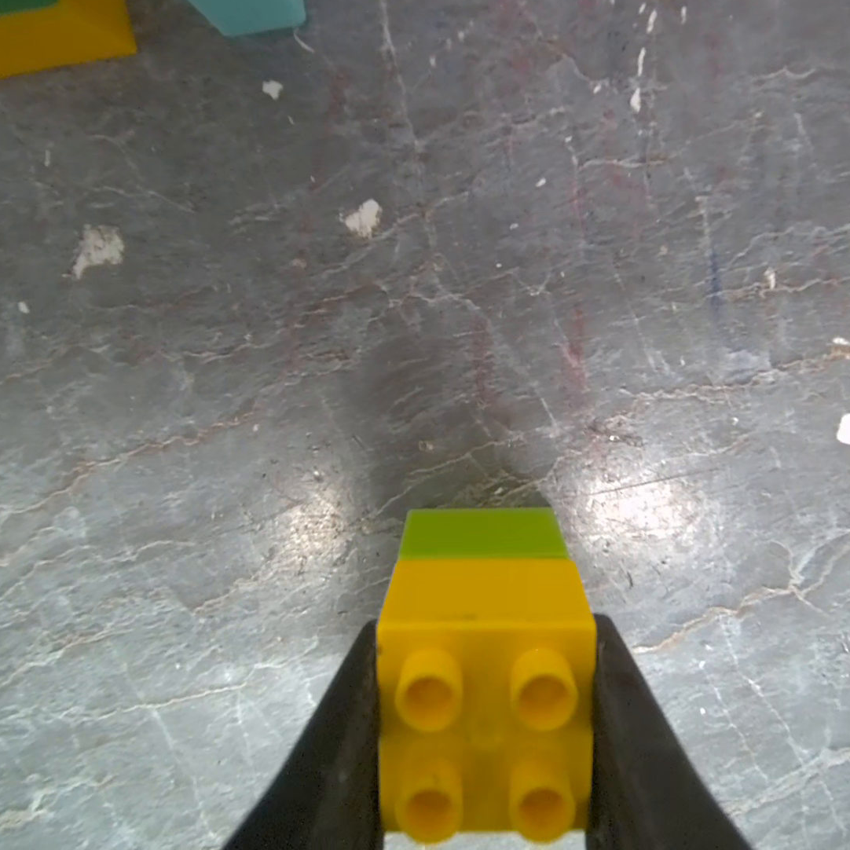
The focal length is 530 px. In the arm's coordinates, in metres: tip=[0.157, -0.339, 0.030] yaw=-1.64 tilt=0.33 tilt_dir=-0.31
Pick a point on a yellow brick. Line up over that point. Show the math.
Yellow brick: at (485, 692)
Where the gripper would land: (487, 656)
Gap right in the picture ≈ -0.003 m
Gap up in the picture ≈ 0.010 m (as if seen from straight overhead; perspective puts the point's pixel below the landing spot)
Picture right, in the arm's axes = (cos(yaw), sin(yaw)) = (cos(-1.64), sin(-1.64)) = (-0.069, -0.998)
Picture up, in the arm's axes = (-sin(yaw), cos(yaw)) = (0.998, -0.069)
Move = gap right × picture right + gap up × picture up = -0.003 × (-0.069, -0.998) + 0.010 × (0.998, -0.069) = (0.010, 0.002) m
Goal = tip + move = (0.157, -0.339) + (0.010, 0.002) = (0.167, -0.337) m
Length of the move = √(0.010² + 0.002²) = 0.010 m
Lined up before moving (within 0.02 m)? 0.010 < 0.02, so yes
